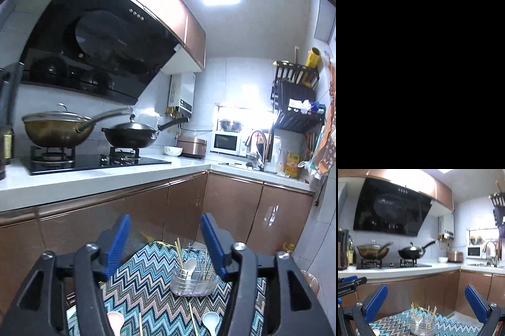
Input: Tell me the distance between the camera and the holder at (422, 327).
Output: 34.0 centimeters.
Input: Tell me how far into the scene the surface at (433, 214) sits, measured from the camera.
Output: 152.0 centimeters.
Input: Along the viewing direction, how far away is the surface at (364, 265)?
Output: 67.4 centimeters.
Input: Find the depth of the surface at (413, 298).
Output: 67.7 centimeters.
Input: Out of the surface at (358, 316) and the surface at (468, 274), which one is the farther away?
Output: The surface at (468, 274).
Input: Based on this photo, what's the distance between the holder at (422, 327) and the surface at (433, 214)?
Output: 160.0 centimeters.
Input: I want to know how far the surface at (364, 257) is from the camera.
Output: 68.8 centimeters.
